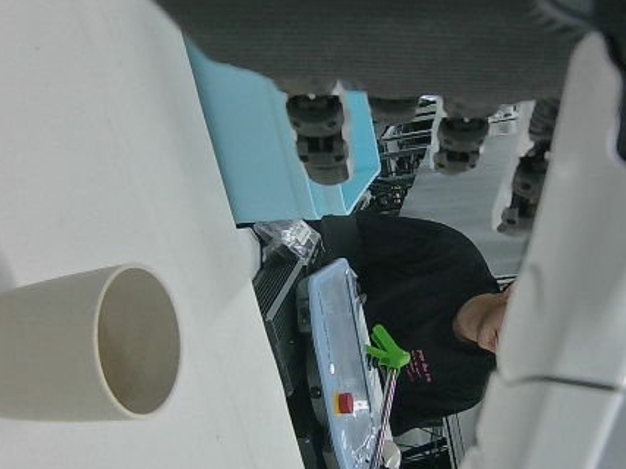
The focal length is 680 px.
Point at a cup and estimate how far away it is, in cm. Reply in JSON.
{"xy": [79, 348], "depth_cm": 30.3}
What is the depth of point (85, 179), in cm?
47.6
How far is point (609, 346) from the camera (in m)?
0.085
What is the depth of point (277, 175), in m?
0.684
